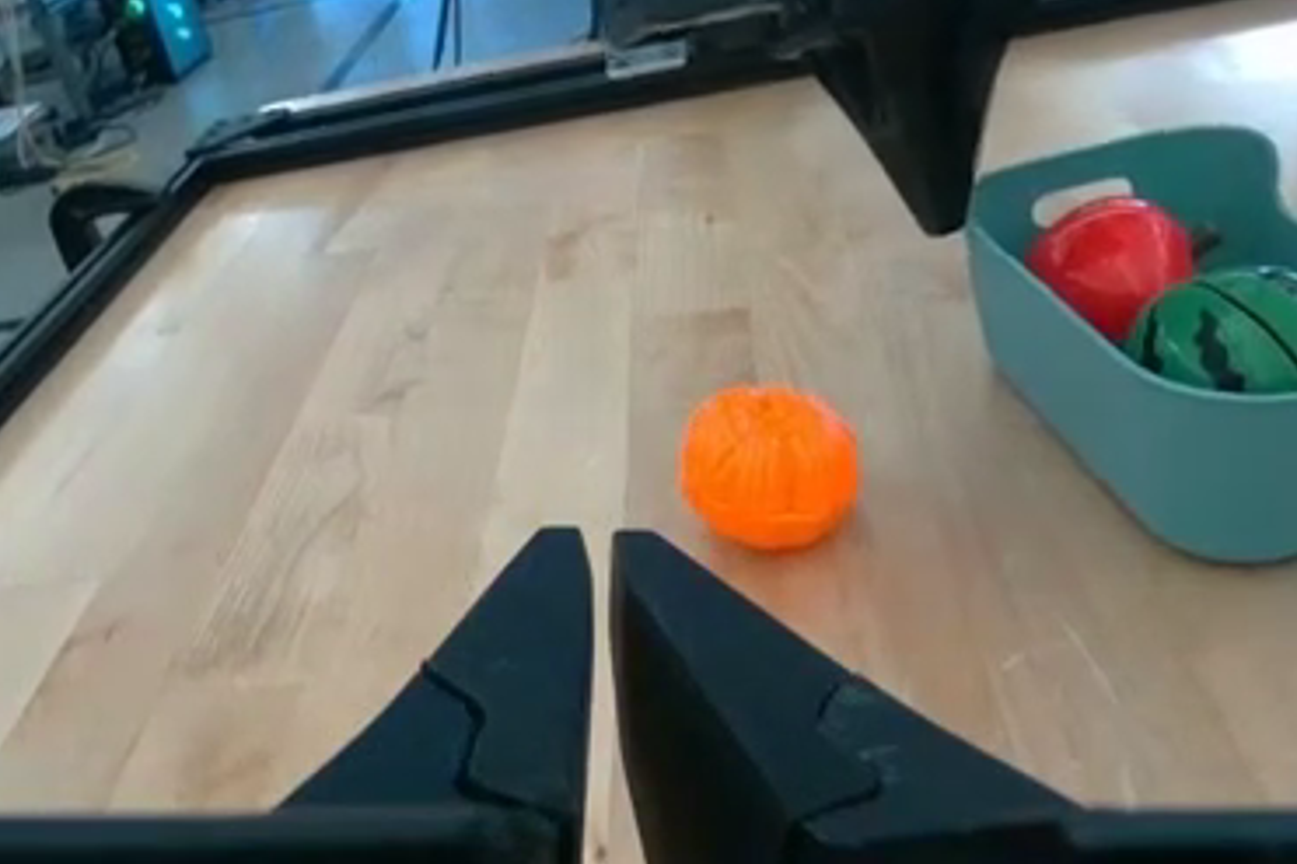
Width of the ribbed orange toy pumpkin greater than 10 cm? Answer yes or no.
No
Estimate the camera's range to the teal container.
26.4 cm
